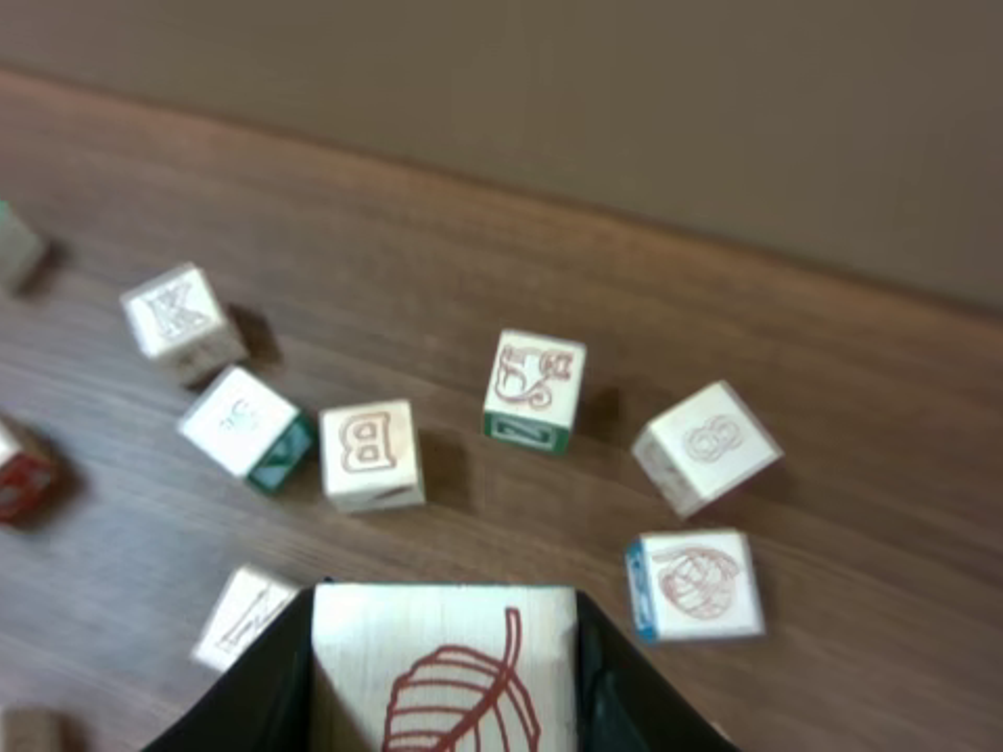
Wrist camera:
With view-space z negative in front of the camera, would the red leaf drawing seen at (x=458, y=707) or the green-marked cube seen at (x=531, y=395) have a z of smaller magnitude? Answer the red leaf drawing or the green-marked cube seen at (x=531, y=395).
=> The red leaf drawing
Compared with the red leaf drawing, does the green-marked cube seen at (x=531, y=395) need the focus ring turned more toward infinity?
=> Yes
Cropping in from just one edge, from which edge, bottom or top, would the red leaf drawing survive longer than the green-marked cube seen at (x=531, y=395)?
=> Top
